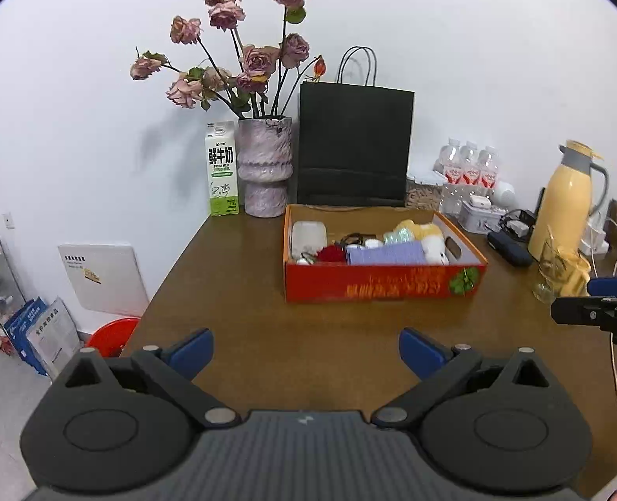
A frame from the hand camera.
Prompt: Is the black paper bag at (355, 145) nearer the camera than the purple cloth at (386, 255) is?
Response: no

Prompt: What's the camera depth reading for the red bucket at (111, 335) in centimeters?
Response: 94.3 cm

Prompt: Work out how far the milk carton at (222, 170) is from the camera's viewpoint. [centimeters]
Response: 66.7 cm

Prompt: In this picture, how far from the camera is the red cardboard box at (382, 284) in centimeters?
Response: 41.7 cm

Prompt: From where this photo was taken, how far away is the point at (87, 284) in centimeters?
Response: 96.5 cm

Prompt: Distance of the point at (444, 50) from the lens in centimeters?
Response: 57.6 cm

